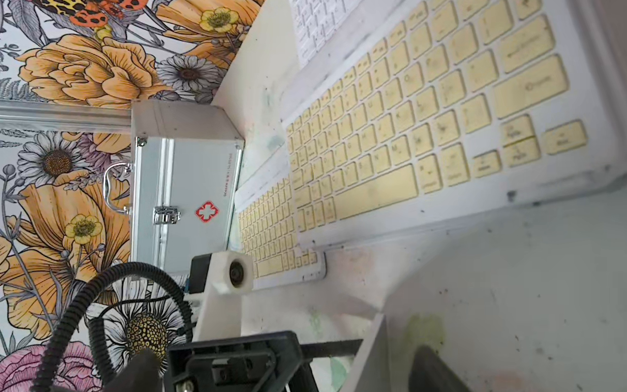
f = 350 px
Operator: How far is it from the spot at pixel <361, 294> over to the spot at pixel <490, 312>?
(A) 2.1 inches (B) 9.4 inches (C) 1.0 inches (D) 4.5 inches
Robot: D
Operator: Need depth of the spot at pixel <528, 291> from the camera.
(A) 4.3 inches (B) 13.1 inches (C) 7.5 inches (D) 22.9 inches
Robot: C
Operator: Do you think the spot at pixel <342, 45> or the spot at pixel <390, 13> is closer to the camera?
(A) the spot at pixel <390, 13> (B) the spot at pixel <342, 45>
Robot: A
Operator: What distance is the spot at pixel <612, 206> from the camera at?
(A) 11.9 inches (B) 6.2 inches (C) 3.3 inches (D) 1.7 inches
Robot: B
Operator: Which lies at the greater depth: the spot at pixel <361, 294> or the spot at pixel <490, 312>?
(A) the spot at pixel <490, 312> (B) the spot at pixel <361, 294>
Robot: B
